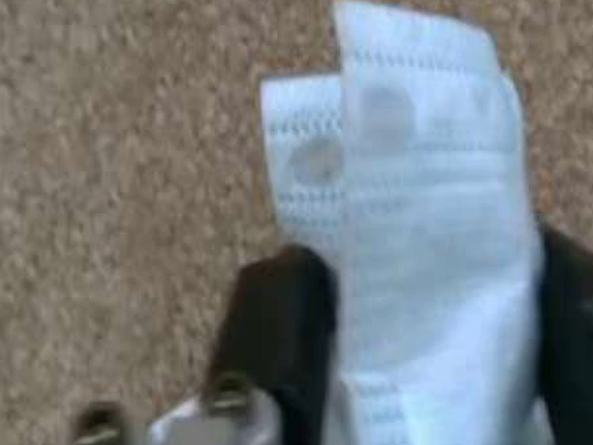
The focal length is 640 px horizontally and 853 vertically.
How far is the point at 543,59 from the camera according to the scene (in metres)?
0.134

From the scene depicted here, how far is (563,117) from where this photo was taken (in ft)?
0.436

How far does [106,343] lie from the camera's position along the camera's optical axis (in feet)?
0.459

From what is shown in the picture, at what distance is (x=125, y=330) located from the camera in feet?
0.458

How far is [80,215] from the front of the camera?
0.463 feet

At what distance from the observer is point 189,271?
13.9 cm

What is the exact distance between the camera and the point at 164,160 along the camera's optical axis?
0.460 ft

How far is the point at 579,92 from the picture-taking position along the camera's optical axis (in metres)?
0.133

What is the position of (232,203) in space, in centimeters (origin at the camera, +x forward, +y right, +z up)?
(13.8, -1.3, 0.3)

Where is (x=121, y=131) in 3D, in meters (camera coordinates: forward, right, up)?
(0.141, -0.036, 0.014)

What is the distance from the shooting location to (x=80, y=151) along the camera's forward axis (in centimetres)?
14.2

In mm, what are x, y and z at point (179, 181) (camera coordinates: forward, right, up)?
(140, -24, 6)
